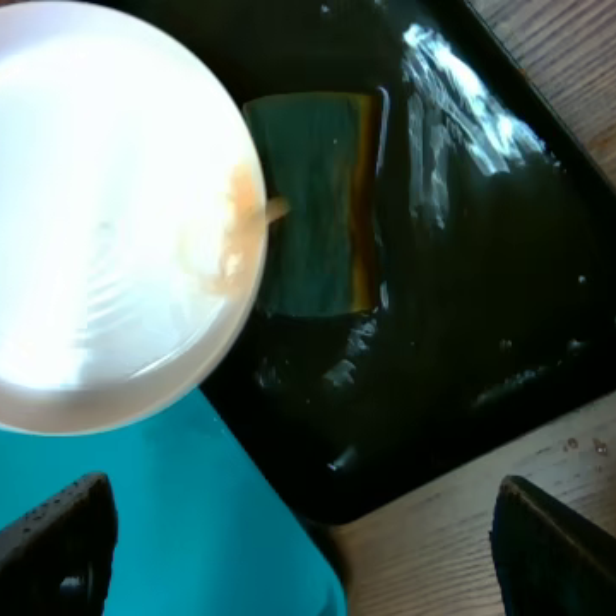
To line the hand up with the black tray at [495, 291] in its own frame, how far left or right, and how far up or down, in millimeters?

Right by 83 millimeters, down by 22 millimeters

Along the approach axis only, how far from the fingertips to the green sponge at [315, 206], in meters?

Approximately 0.158 meters

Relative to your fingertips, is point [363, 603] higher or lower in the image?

Lower

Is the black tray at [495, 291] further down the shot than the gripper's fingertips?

No

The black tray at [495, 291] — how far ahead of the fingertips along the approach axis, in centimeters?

Approximately 14.8 centimeters

